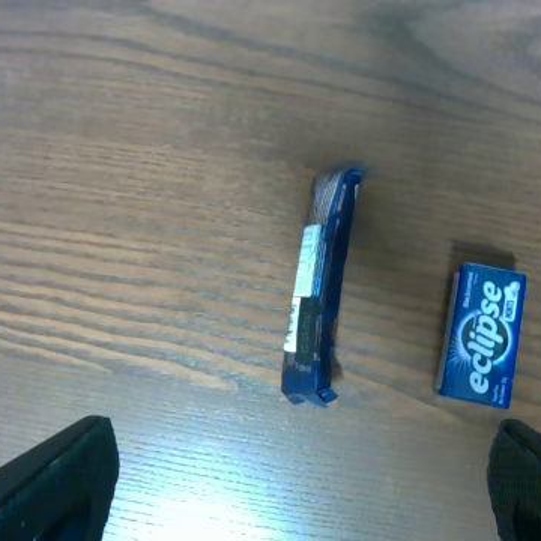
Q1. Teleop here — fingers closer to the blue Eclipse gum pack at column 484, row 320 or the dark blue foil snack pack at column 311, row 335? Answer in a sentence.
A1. Measured against the blue Eclipse gum pack at column 484, row 320 and the dark blue foil snack pack at column 311, row 335, the gripper tips sit closer to the dark blue foil snack pack.

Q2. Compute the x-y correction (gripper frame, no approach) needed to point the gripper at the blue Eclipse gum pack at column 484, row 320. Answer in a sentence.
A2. The sideways and vertical offset from the gripper's axis to the blue Eclipse gum pack at column 484, row 320 is 104 mm right and 72 mm down.

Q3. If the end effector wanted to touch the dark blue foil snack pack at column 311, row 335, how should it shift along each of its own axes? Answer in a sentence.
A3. Using the gripper's own axes, the move from the fingertips to the dark blue foil snack pack at column 311, row 335 is 7 mm right, 75 mm down and 152 mm forward.

